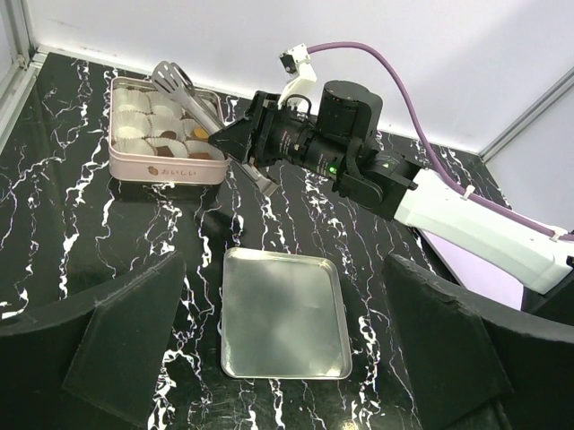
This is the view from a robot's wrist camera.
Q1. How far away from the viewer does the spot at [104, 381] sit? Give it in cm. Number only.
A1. 8.5

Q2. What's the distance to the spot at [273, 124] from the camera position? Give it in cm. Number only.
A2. 45.5

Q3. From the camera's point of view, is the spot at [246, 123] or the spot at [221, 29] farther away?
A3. spot at [221, 29]

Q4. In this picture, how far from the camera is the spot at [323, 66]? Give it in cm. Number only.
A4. 77.2

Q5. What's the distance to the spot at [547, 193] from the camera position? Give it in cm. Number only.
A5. 89.8

